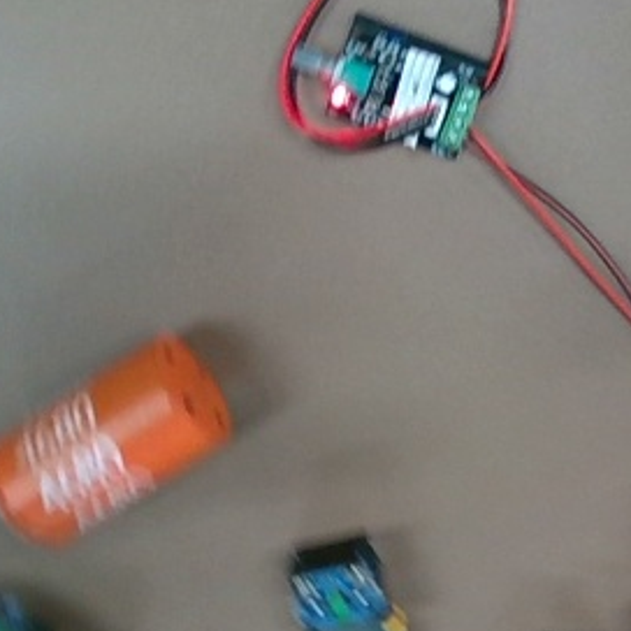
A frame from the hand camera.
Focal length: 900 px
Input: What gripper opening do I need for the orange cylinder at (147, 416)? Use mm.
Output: Maybe 43 millimetres.
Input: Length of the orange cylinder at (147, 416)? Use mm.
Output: I make the orange cylinder at (147, 416) about 90 millimetres.
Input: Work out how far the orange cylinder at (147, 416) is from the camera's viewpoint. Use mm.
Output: Depth: 314 millimetres.
